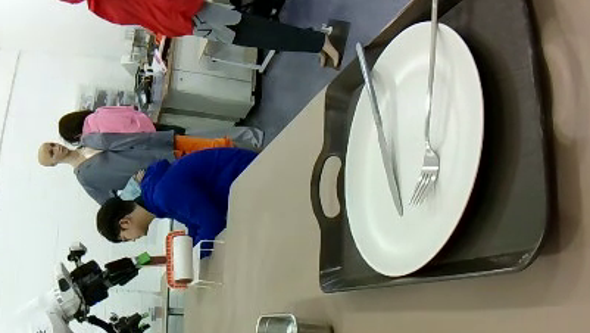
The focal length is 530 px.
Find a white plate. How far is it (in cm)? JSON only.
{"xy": [397, 243], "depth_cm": 52.8}
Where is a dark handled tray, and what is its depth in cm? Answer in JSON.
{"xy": [499, 236], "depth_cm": 39.8}
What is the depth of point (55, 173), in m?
4.943
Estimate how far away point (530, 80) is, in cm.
34.2
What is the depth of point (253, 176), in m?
1.172
